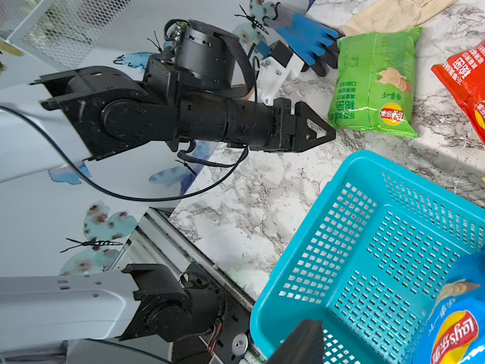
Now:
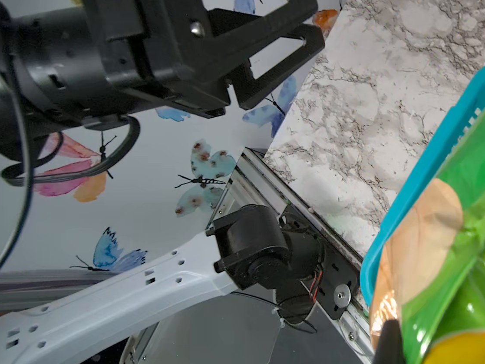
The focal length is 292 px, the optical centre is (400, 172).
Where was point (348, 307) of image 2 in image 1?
[244, 355]
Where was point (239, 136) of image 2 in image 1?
[142, 199]
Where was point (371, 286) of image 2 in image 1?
[259, 327]
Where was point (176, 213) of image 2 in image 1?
[58, 281]
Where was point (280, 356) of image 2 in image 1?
out of view
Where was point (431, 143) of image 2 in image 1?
[312, 209]
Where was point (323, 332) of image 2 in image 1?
out of view
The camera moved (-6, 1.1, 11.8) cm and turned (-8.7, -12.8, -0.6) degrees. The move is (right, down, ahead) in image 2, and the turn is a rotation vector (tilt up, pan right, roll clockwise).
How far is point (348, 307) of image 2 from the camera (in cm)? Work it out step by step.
Same point in image 1: (244, 355)
Lens distortion: small, but non-square pixels can throw off triangulation
Depth by eye: about 41.2 cm
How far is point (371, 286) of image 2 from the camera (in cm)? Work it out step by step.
Same point in image 1: (259, 327)
Lens distortion: small, but non-square pixels can throw off triangulation
Depth by eye: about 29.0 cm
